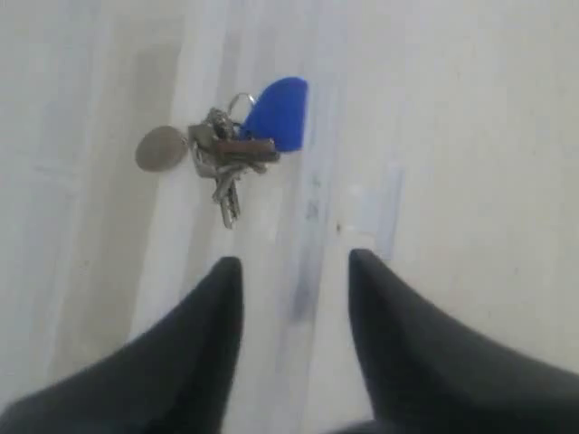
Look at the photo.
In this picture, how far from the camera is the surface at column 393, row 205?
24.8 centimeters.

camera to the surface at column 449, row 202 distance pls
23.0 centimeters.

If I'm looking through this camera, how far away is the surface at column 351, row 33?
28.8 centimeters.

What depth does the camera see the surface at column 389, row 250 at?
24.3 centimeters.

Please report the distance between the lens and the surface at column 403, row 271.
23.6 centimeters.

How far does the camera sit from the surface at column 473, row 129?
23.0 centimeters.

